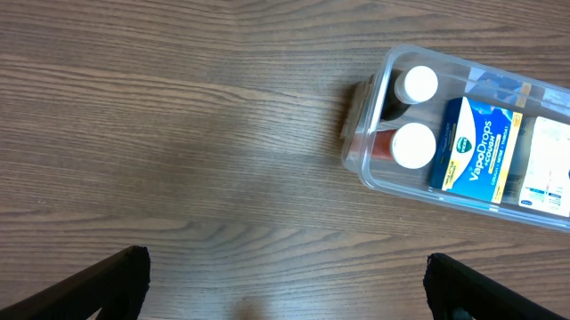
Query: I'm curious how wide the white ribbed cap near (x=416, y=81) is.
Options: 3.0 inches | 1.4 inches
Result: 1.4 inches
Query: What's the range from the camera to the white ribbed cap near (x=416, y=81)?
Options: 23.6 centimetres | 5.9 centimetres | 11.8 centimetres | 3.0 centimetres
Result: 23.6 centimetres
